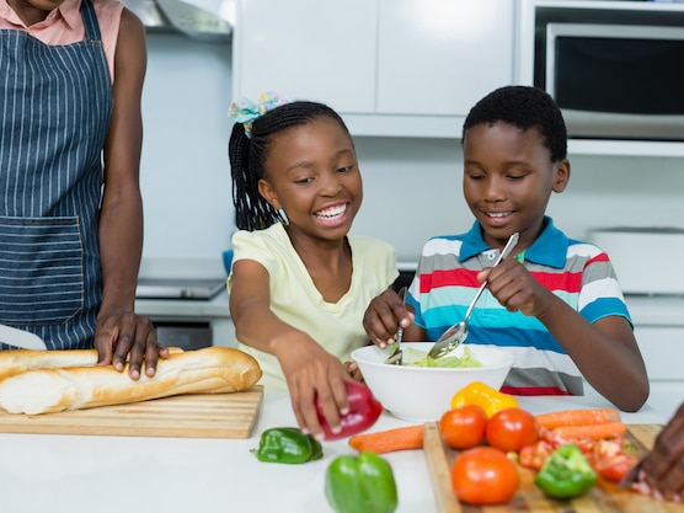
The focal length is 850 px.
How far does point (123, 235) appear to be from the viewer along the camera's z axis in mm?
1560

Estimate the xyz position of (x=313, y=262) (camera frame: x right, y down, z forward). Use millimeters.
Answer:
(-53, 11, 1567)

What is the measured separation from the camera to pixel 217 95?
2895 millimetres

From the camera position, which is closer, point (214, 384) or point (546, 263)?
point (214, 384)

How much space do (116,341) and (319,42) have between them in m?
1.50

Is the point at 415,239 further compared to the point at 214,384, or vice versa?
the point at 415,239

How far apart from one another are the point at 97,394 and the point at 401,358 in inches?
16.4

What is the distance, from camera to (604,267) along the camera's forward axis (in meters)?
1.45

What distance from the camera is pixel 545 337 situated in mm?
1475

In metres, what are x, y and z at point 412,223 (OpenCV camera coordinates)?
(0.24, -0.11, 2.92)

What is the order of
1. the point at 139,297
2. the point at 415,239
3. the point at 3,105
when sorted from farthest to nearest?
1. the point at 415,239
2. the point at 139,297
3. the point at 3,105

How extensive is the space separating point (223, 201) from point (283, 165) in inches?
56.5

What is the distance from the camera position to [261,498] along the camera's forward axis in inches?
33.9

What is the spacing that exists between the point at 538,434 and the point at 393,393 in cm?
24

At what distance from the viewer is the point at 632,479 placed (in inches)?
31.7

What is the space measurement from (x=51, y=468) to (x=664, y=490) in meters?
0.64

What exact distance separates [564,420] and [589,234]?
185 cm

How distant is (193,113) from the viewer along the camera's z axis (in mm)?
2901

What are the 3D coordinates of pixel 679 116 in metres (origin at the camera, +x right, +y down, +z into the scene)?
(0.98, -0.41, 2.47)

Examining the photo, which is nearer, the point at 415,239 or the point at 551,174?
the point at 551,174

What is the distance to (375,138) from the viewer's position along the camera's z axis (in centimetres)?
288

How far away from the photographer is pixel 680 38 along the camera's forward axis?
242 centimetres

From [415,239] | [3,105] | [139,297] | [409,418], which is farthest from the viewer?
[415,239]
